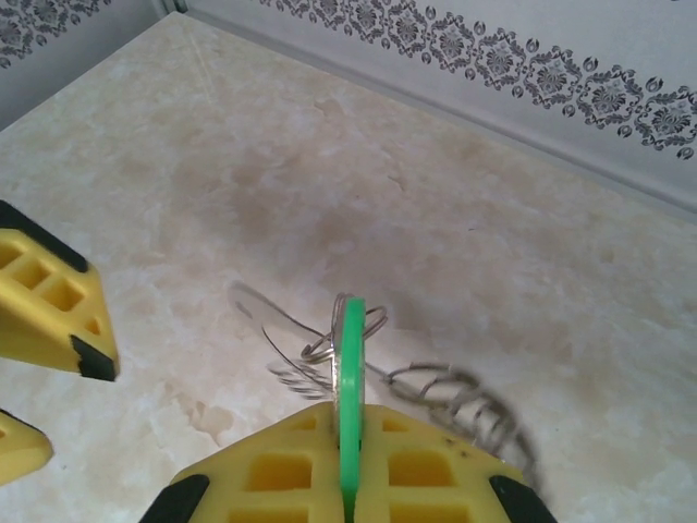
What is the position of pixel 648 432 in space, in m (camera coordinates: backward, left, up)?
(-0.340, -0.240, -0.133)

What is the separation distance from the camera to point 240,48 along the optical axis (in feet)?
2.087

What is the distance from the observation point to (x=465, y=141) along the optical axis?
0.509 metres

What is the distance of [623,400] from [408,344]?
182 mm

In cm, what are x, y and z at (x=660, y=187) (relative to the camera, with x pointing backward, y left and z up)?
(-45.9, -33.8, 8.5)

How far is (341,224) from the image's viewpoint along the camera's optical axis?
1.515 feet

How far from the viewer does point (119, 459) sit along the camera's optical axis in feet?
1.173

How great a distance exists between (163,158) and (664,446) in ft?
1.928

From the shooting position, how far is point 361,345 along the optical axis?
68mm

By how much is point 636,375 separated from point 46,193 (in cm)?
66.0

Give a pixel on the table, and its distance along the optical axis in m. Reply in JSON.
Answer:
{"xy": [328, 163], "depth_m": 0.507}

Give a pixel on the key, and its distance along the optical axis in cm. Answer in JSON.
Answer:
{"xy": [349, 381], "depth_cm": 6.2}

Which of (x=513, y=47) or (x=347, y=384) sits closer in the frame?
(x=347, y=384)

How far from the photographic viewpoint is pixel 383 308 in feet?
1.346

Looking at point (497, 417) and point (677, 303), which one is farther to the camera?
point (677, 303)

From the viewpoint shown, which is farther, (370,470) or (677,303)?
(677,303)

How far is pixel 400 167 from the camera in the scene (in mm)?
496

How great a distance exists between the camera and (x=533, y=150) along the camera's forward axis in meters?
0.509

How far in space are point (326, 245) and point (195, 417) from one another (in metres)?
0.205
